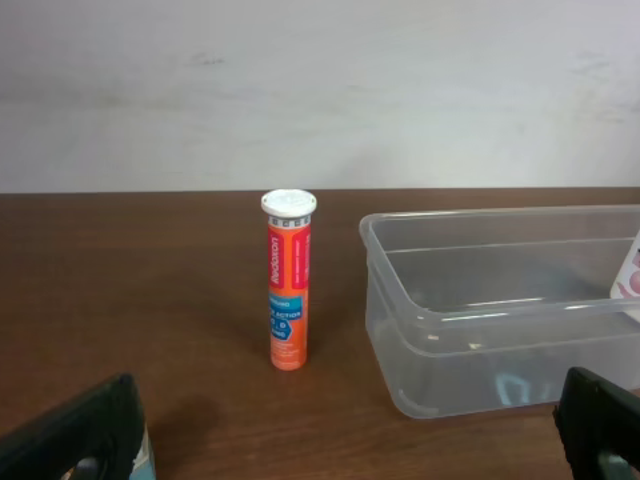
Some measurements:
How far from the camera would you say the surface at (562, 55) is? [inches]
23.4 inches
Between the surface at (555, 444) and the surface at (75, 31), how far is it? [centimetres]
62.4 centimetres
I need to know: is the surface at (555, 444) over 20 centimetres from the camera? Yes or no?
yes
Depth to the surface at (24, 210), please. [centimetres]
55.0 centimetres
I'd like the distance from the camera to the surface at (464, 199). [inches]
25.0 inches
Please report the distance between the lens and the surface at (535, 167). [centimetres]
67.2 centimetres
